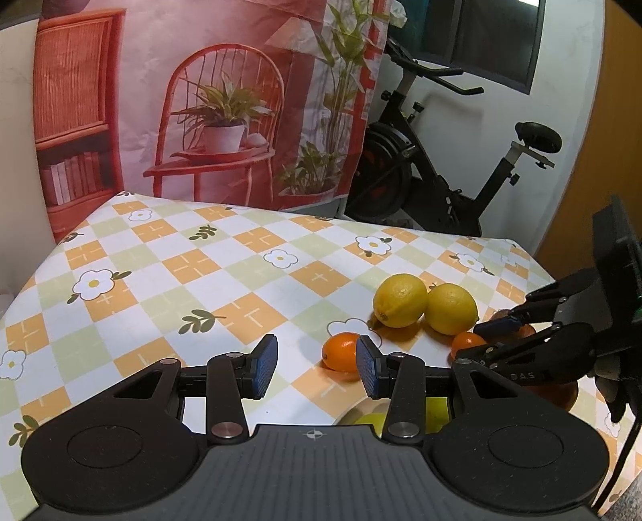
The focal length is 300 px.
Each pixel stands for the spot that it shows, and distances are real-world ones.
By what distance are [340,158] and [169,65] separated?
835 mm

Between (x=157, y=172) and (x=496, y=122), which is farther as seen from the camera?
(x=496, y=122)

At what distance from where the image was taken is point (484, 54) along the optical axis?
109.5 cm

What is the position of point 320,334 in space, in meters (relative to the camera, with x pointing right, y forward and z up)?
(0.005, 0.294, -0.062)

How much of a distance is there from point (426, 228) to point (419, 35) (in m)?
1.259

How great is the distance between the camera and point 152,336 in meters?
0.248

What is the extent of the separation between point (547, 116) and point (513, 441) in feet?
5.126

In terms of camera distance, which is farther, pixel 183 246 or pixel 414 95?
pixel 414 95

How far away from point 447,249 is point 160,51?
77.9 cm

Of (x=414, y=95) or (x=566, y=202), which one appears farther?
(x=414, y=95)

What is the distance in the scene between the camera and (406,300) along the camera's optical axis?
28.8cm

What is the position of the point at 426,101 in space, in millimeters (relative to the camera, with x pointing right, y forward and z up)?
(595, 1345, 914)

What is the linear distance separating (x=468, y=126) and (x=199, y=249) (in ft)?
4.743

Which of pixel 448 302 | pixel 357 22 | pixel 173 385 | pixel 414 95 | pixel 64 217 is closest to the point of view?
pixel 173 385

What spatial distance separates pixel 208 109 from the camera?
0.701 m

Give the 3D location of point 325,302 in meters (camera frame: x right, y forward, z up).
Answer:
(0.011, 0.334, -0.035)

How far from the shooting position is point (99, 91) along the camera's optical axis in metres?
0.446

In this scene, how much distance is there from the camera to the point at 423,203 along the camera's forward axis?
4.287 feet

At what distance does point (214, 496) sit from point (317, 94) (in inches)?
45.04

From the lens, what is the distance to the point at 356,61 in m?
0.976

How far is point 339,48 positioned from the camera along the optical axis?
88.3 centimetres

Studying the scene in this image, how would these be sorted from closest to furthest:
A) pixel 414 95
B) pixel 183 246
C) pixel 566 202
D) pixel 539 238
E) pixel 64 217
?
pixel 183 246 < pixel 64 217 < pixel 566 202 < pixel 539 238 < pixel 414 95

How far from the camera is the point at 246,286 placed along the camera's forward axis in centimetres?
33.2
